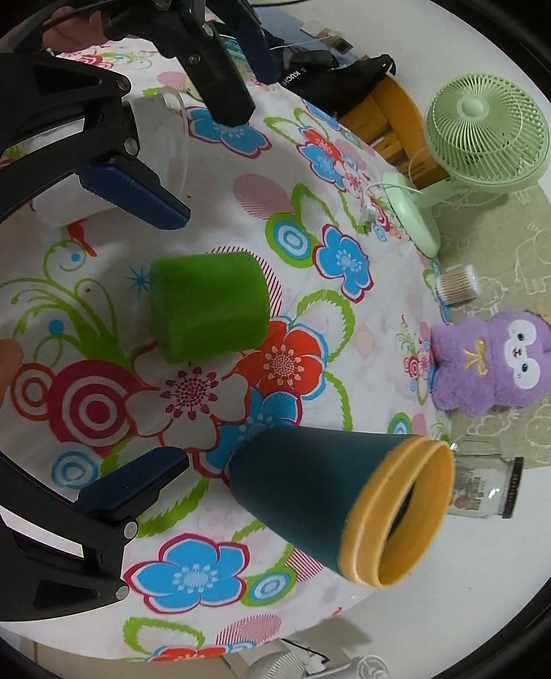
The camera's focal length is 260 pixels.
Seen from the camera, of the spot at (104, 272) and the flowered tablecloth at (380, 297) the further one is the flowered tablecloth at (380, 297).
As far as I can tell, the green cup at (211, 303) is 107 mm from the camera.
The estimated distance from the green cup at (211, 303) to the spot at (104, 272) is 73 mm.
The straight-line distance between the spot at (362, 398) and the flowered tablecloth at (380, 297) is 111 mm.
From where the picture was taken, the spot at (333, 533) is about 65 mm away.
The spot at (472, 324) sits 266 mm from the camera.
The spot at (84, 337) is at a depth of 114 mm.
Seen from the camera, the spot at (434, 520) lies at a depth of 75 mm.
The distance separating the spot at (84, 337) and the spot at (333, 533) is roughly 142 mm.
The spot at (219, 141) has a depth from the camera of 185 mm.
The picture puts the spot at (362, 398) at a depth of 212 mm.
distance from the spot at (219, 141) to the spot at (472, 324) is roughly 366 mm
